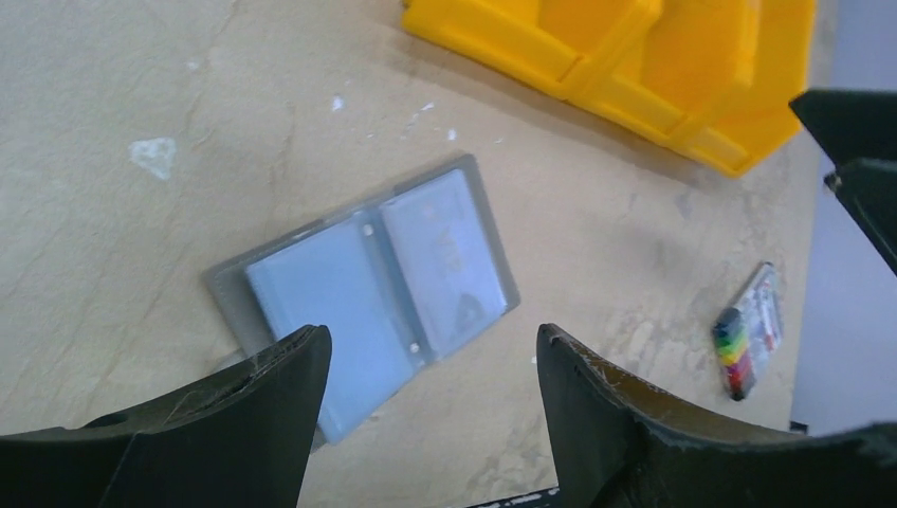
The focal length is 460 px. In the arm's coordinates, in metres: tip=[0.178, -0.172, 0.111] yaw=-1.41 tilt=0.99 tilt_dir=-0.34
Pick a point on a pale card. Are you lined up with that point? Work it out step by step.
Pale card: at (444, 259)
Going straight down, the gripper lands at: (331, 308)
Error right in the picture ≈ 0.066 m
Error up in the picture ≈ 0.023 m
Picture right, in the arm's axes = (cos(yaw), sin(yaw)) = (cos(-1.41), sin(-1.41)) = (0.160, -0.987)
Picture up, in the arm's axes = (-sin(yaw), cos(yaw)) = (0.987, 0.160)
Move = error right * picture right + error up * picture up = 0.066 * (0.160, -0.987) + 0.023 * (0.987, 0.160) = (0.033, -0.061) m
Goal = tip + move = (0.178, -0.172) + (0.033, -0.061) = (0.211, -0.233) m
Distance to move = sqrt(0.033^2 + (-0.061)^2) = 0.069 m
Lined up (within 0.02 m)? 0.069 >= 0.02, so no
